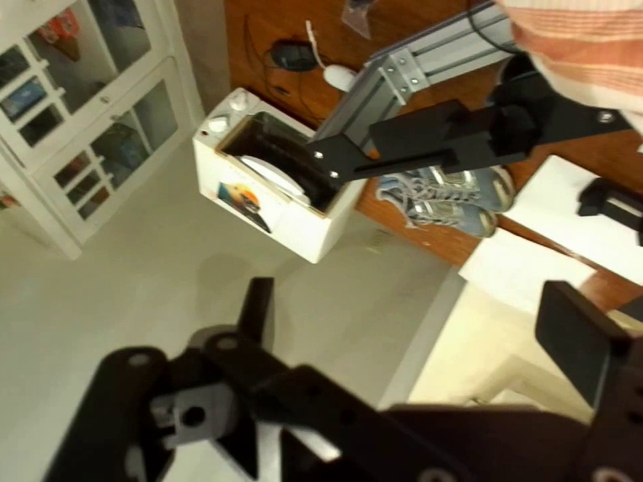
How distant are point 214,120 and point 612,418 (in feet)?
3.467

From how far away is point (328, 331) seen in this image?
2177 millimetres

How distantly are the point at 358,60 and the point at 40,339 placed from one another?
2028 millimetres

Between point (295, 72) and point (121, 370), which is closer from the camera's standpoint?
point (121, 370)

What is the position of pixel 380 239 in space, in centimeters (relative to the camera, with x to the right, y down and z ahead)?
(28.7, -0.8, 240.1)

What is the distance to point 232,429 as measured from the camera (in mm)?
116

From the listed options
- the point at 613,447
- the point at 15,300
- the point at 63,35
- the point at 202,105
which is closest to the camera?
the point at 613,447

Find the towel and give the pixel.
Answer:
[636, 59]

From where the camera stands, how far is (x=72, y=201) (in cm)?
228.7

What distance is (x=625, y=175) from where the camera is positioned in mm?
784

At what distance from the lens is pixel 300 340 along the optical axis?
216.1 cm

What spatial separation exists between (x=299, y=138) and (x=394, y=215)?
28.9 cm

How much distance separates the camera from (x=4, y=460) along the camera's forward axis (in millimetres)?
1944

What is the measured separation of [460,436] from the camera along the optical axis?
8.8 centimetres

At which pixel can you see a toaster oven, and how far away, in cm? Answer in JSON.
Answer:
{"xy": [273, 174], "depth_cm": 100.0}

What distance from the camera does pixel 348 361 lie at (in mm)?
2111

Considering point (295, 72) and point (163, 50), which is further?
point (163, 50)

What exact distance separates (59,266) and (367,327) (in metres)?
1.527

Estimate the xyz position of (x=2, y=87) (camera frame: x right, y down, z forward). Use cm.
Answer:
(-116.0, -55.9, 176.4)
